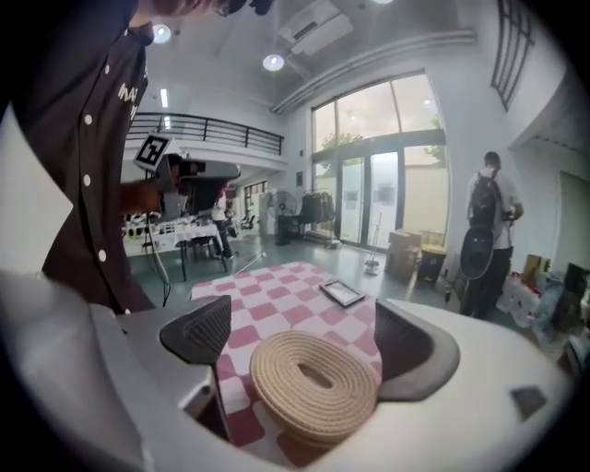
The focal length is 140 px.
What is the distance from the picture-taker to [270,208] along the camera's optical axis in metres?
4.665

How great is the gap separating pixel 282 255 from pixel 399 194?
2.808 meters

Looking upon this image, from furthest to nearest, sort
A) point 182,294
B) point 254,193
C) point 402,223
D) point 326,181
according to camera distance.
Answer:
point 254,193 → point 326,181 → point 402,223 → point 182,294

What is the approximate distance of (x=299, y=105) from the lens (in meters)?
3.789

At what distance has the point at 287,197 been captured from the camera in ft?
13.179

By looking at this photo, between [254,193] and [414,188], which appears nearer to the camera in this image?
[414,188]

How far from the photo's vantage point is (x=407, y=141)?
2086 mm

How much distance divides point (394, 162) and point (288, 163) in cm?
335.5

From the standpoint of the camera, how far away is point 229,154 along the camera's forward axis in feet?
10.969

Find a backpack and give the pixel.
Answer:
(486, 230)

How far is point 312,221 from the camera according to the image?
367.9 cm

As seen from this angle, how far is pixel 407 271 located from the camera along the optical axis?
1841 mm

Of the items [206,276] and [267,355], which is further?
[206,276]

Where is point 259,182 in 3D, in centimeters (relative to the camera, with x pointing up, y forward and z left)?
(251.6, 659.7, 201.3)

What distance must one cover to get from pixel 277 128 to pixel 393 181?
14.578ft

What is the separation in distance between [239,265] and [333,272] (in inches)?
66.17

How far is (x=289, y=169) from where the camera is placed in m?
4.560

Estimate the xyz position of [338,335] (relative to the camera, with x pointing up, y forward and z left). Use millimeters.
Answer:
(-259, 297, -99)
